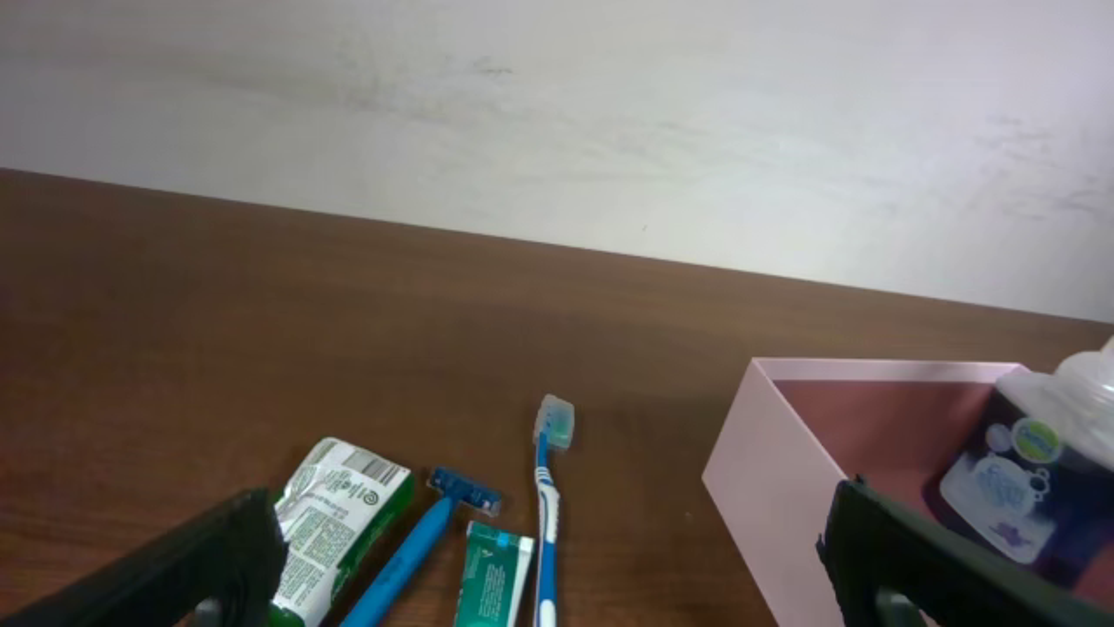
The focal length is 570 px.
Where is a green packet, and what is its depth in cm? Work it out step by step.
Position in the image: (500, 551)
Endpoints: (463, 573), (523, 581)
Span in pixels = sqrt((523 - 463)^2 + (581 - 573)^2) = 61 px
Real span ≈ 2.8 cm
Depth = focal length * real span / span in pixels = 570 * 2.8 / 61 = 26.2 cm
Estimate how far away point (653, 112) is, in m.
0.563
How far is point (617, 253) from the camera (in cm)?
64.2
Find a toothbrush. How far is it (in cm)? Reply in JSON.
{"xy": [554, 420], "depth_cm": 35.6}
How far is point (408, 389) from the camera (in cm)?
37.8
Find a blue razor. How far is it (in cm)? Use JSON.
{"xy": [462, 490], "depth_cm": 29.9}
